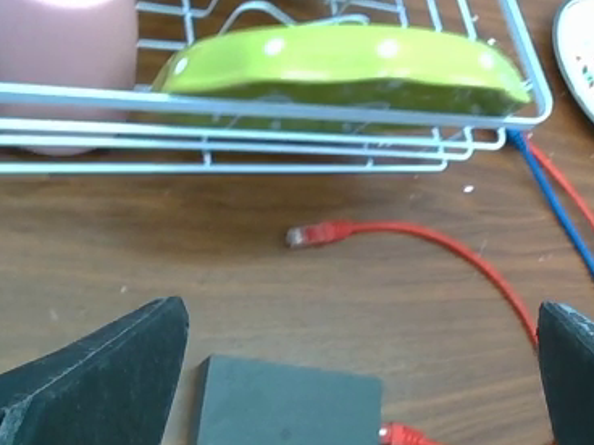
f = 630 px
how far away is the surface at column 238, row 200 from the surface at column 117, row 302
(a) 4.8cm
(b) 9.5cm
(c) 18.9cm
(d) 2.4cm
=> b
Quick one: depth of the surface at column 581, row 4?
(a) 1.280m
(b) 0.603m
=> b
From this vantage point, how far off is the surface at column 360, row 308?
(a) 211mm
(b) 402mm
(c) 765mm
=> b
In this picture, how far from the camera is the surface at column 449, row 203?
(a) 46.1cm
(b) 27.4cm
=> a
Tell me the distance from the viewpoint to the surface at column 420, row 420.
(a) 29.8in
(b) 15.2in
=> b
